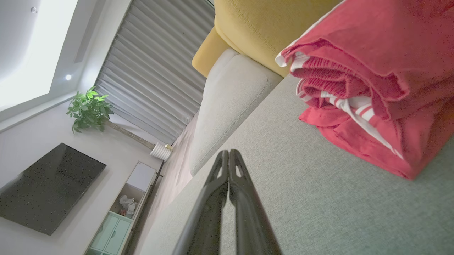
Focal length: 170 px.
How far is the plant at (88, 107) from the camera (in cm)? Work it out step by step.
True size ≈ 67.6 cm
Opposite edges: (84, 93), (96, 129)
Size in the image = √((96 − 84)² + (129 − 93)²) = 38 px
Distance from the camera = focal length × true size / size in the image = 170 × 67.6 / 38 = 302.4 cm
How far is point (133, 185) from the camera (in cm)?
258.8
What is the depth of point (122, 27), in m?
3.212
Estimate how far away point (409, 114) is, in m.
0.122
